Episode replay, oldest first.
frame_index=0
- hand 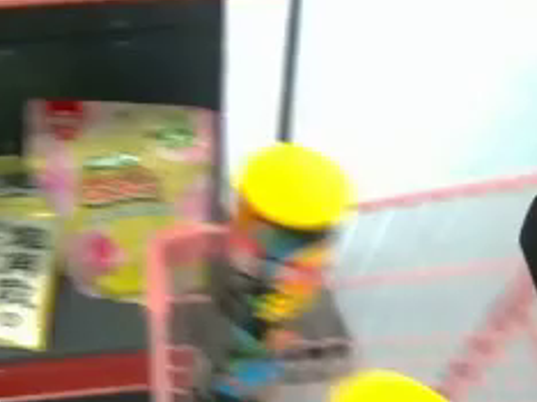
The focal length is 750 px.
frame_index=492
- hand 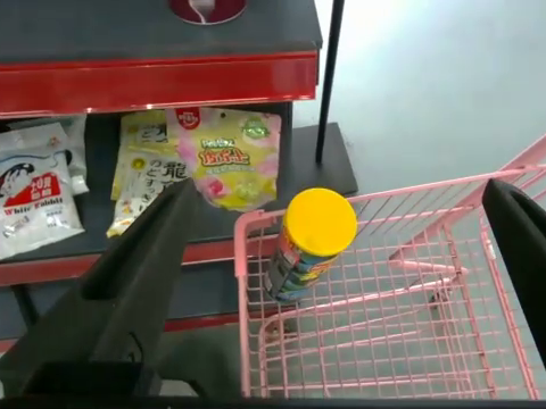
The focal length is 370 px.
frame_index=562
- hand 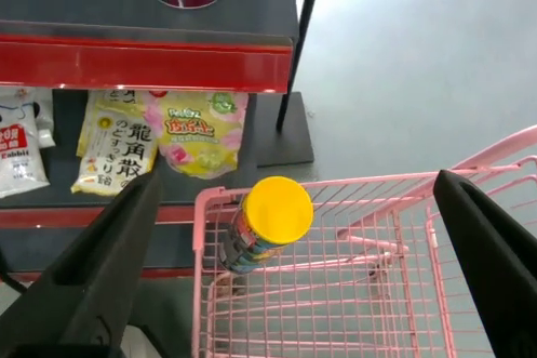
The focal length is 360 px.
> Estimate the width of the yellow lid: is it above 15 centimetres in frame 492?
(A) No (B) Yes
(A) No
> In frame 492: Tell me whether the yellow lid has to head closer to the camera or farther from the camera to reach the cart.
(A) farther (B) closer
(A) farther
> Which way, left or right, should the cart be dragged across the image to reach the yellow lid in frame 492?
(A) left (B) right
(A) left
